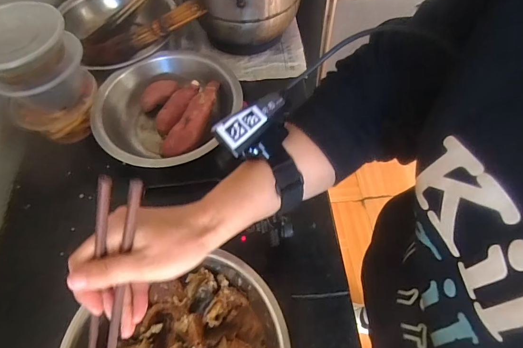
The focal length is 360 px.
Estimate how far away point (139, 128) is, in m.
0.619
